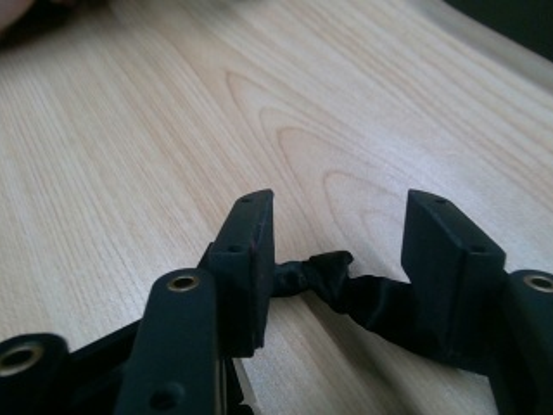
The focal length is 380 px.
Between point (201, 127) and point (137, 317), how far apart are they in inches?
3.17

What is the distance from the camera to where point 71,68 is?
0.20 m

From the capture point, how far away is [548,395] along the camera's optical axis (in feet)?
0.15

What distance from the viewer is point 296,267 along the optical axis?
0.385ft

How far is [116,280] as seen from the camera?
136 millimetres

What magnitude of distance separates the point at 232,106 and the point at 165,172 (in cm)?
4.1

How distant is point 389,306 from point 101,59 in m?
0.19

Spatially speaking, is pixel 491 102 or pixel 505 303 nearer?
pixel 505 303

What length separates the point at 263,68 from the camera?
0.570 feet

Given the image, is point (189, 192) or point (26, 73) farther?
point (26, 73)

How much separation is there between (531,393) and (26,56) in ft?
0.87

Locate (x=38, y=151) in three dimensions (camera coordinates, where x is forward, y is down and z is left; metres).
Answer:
(0.178, -0.025, 0.106)

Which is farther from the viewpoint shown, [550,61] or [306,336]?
[550,61]

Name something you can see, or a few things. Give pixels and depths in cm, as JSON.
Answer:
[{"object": "wooden table", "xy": [158, 147], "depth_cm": 16.3}]

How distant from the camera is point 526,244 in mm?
110

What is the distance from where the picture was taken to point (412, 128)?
0.14 metres

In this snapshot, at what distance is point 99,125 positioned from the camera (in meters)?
0.18

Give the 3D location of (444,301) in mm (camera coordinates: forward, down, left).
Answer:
(73, 19, -34)
